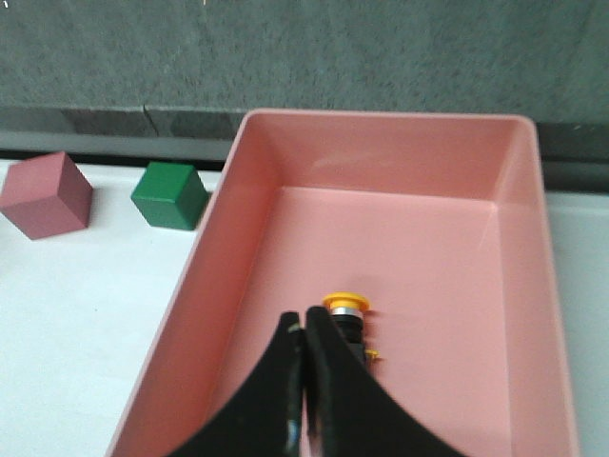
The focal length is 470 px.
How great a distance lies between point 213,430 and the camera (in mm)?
67

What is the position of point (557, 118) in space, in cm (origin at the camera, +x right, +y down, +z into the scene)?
(20.1, -7.8, 37.3)

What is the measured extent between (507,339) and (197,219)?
0.30 metres

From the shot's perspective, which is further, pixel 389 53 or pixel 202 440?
pixel 389 53

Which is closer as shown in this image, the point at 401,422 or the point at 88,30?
the point at 401,422

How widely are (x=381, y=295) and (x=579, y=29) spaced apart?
311mm

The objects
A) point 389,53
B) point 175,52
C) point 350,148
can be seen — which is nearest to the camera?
point 350,148

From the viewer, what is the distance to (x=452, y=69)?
427 millimetres

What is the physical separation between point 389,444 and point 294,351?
0.03 meters

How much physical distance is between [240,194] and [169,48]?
218mm

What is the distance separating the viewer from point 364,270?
0.41 metres

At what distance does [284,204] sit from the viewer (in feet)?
1.54

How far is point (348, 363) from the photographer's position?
8.6cm

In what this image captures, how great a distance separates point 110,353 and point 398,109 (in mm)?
322

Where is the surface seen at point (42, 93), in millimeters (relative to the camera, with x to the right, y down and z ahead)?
(-266, -127, 485)

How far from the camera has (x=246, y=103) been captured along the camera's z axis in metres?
0.43

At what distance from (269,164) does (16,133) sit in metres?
0.30

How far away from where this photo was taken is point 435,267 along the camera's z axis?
1.334 feet

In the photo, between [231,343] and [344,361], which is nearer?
[344,361]

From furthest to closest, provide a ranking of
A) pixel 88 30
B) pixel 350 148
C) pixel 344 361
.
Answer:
pixel 88 30 → pixel 350 148 → pixel 344 361

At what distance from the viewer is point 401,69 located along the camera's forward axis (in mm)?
437

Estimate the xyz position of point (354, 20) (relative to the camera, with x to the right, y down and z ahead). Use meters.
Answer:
(0.056, -0.208, 0.499)

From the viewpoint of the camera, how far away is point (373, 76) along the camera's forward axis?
1.429ft
